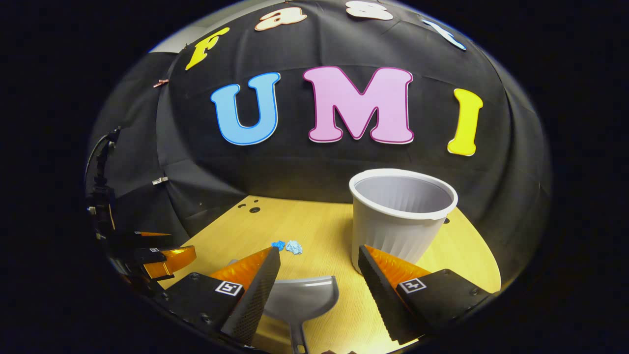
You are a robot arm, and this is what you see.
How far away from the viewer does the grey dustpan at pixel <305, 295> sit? Approximately 11.0 inches.
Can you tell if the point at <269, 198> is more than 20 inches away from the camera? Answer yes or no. Yes.
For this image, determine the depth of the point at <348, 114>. Approximately 18.3 inches.
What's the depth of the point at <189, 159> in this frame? Approximately 27.0 inches.
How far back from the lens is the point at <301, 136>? Approximately 21.4 inches.
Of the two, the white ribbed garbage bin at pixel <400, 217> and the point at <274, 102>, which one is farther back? The point at <274, 102>.
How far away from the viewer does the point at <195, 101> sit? Approximately 20.4 inches.
